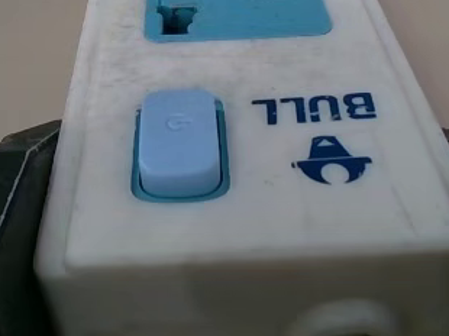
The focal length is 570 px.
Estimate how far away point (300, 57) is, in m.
0.093
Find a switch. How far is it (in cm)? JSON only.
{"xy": [180, 138], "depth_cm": 7.5}
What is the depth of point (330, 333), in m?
0.069
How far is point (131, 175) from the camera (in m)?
0.075
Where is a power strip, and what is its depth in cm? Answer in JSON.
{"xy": [259, 202], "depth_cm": 7.1}
